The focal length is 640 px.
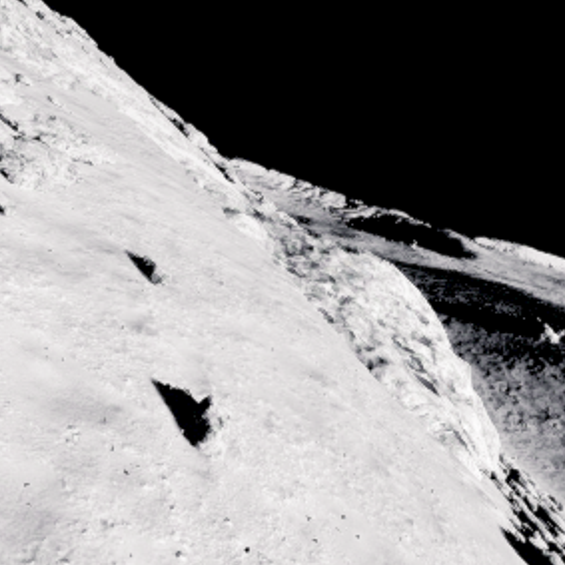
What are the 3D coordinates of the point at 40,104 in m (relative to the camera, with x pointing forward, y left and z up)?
(14.32, 5.81, 4.28)

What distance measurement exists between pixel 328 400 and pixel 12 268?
19.2 ft

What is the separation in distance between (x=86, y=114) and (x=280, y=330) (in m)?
8.72

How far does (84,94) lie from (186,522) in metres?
15.9

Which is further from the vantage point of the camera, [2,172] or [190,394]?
[2,172]

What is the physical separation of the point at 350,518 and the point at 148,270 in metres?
4.59

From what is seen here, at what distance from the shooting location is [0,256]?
7438 mm

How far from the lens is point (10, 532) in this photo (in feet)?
14.5

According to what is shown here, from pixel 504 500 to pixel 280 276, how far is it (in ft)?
22.7

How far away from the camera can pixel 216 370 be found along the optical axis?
358 inches

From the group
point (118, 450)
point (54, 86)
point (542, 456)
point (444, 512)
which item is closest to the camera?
point (118, 450)

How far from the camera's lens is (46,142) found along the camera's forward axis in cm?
1171

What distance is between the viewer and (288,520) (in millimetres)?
7252

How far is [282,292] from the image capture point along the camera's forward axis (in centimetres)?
1516

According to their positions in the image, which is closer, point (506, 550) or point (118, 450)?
point (118, 450)

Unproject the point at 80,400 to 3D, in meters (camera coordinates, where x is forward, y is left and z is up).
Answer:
(6.29, 2.05, -1.18)

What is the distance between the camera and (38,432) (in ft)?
17.9

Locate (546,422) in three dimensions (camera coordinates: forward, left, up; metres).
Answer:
(60.67, -21.64, -11.54)

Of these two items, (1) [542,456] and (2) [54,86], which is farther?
(1) [542,456]

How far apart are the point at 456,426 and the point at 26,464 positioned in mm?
13145

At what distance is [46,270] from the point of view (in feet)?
26.2

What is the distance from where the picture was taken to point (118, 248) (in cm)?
1033

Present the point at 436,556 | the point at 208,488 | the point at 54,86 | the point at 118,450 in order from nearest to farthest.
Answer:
the point at 118,450 → the point at 208,488 → the point at 436,556 → the point at 54,86
